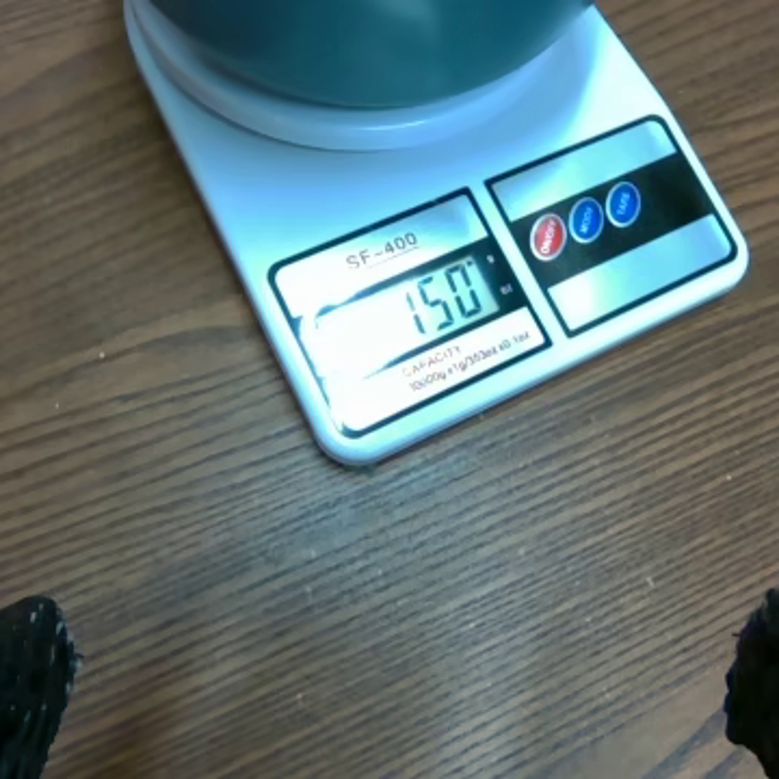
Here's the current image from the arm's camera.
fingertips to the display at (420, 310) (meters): 0.125
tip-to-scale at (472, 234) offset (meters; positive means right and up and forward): +0.018, +0.021, +0.142
